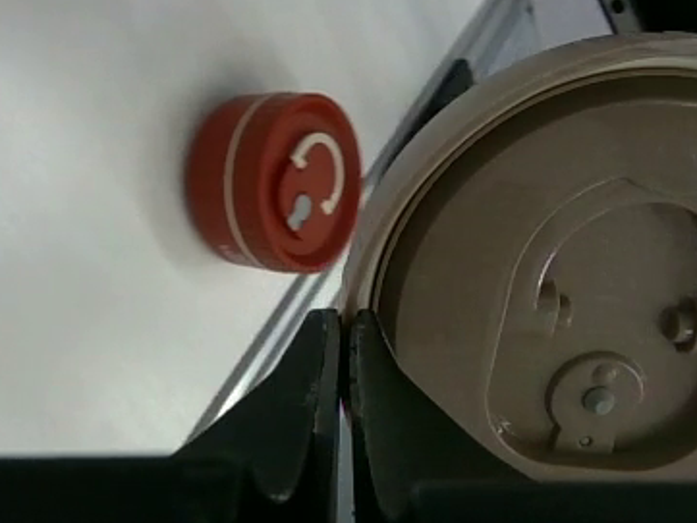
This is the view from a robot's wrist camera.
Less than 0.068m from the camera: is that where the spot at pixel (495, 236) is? No.
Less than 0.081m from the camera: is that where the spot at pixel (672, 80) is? No.
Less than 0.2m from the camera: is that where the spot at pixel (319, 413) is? Yes.
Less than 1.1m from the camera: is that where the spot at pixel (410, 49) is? Yes.
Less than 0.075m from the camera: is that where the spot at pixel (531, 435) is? No.
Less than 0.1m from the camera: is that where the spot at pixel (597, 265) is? No.
